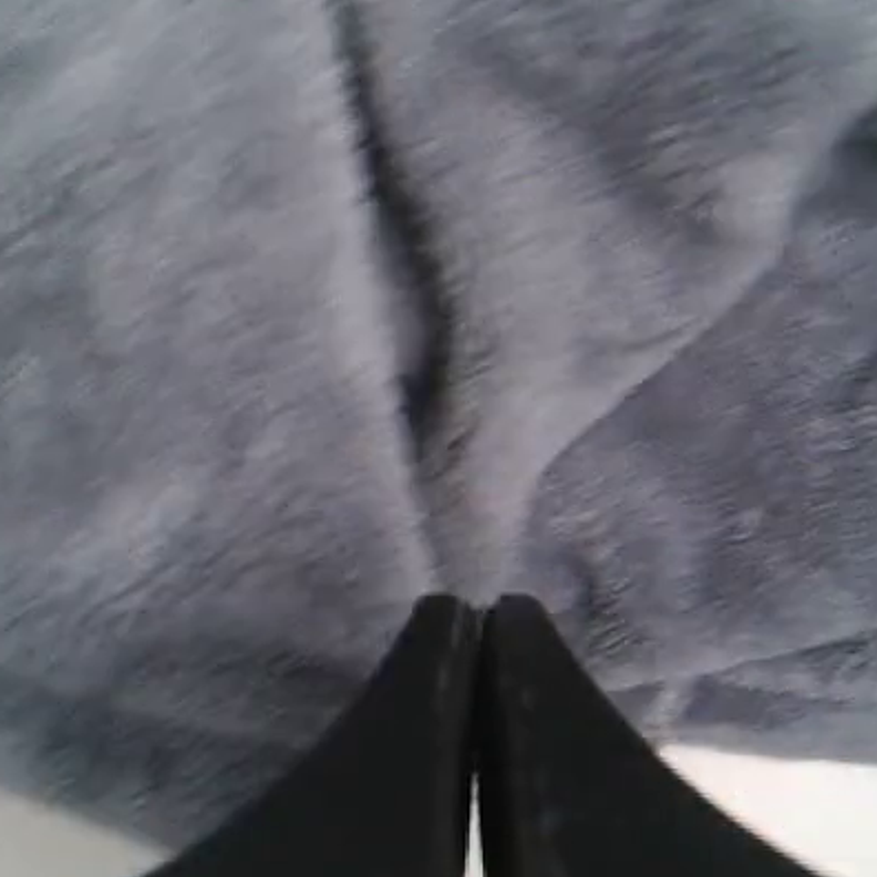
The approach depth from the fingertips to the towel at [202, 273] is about 2 inches.
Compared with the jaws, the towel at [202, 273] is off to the left.
